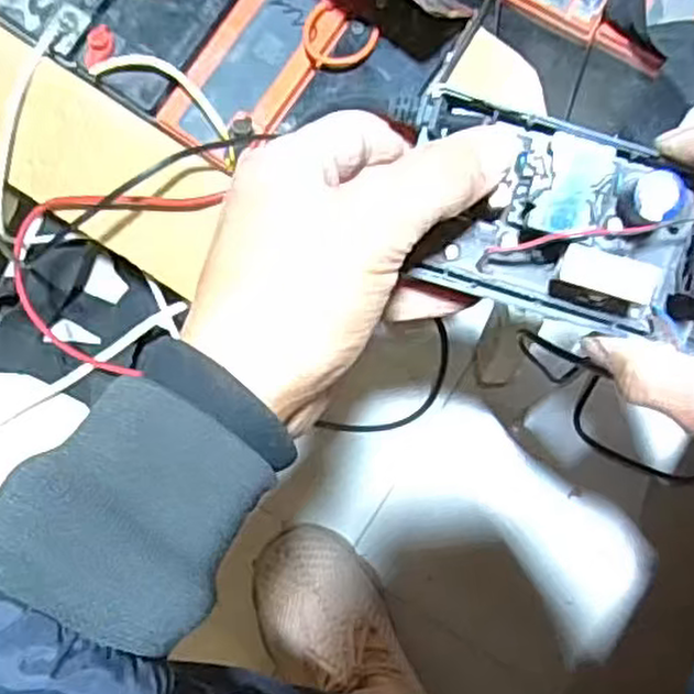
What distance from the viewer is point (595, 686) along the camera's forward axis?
0.670 metres

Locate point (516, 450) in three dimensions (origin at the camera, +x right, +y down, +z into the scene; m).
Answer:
(0.156, 0.095, 0.698)

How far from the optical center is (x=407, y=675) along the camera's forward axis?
626 mm

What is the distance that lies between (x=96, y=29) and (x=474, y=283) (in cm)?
42.1

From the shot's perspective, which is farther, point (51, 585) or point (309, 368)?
point (309, 368)

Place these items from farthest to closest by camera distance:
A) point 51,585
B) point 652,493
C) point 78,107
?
point 652,493
point 78,107
point 51,585

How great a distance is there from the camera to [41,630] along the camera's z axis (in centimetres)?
21.0

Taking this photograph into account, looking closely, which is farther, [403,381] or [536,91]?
[403,381]

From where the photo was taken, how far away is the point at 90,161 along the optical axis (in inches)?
23.73

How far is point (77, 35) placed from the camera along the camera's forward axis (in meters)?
0.605

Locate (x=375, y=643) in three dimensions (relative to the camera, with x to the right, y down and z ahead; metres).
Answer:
(0.024, 0.247, 0.631)

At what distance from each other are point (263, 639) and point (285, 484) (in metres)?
0.141

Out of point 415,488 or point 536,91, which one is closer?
point 536,91

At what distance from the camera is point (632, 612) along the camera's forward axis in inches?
26.29

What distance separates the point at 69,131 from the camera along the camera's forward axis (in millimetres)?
604

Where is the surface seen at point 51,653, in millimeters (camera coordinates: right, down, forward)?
(-77, 81, 207)

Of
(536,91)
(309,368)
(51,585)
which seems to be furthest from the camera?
(536,91)

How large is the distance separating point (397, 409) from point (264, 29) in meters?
0.331

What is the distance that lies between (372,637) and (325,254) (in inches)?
18.34

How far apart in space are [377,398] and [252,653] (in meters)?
0.262

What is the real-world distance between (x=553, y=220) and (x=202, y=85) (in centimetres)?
38.0

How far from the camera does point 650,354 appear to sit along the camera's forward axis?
0.282 m

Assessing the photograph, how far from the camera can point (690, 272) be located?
293mm
